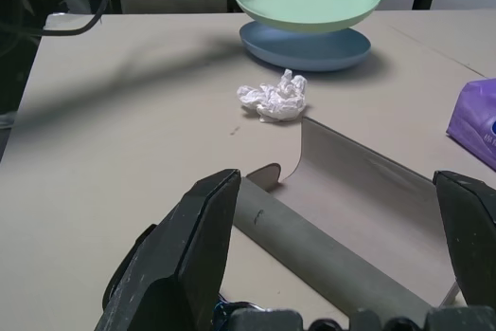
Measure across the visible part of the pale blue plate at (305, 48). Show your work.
True size ≈ 17.1 cm
Opposite edges: (242, 42), (368, 54)
Apparent size = √((368 - 242)² + (54 - 42)²) = 127 px
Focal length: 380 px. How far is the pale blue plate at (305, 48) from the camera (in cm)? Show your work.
Distance = focal length × true size / apparent size = 380 × 17.1 / 127 = 51.2 cm
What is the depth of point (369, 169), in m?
0.275
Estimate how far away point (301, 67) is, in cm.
48.3
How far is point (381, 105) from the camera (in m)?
0.444
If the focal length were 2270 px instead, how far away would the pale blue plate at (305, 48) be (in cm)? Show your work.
Distance = focal length × true size / apparent size = 2270 × 17.1 / 127 = 305.6 cm
